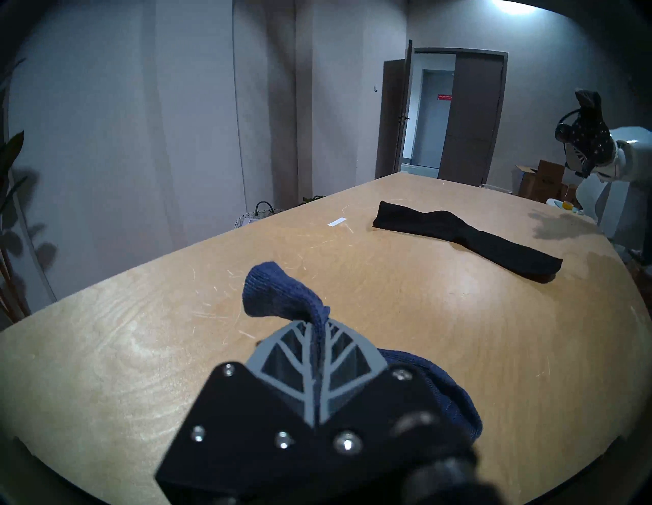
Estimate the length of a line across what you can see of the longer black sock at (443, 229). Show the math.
Actual span ≈ 26.7 cm
Endpoints: (378, 208), (559, 268)
Span in pixels = √((559 − 378)² + (268 − 208)²) = 191 px
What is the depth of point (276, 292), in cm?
12.9
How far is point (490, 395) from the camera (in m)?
0.15
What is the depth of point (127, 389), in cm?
14.3
